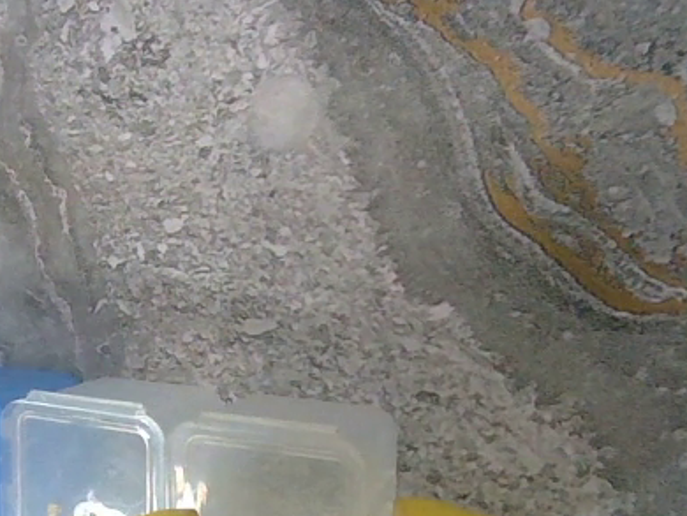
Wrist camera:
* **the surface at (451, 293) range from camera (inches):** 4.0
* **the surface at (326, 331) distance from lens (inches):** 4.3
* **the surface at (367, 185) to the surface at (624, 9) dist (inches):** 1.6
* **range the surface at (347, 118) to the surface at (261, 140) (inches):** 0.6
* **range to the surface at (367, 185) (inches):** 4.2
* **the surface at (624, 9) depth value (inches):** 3.7
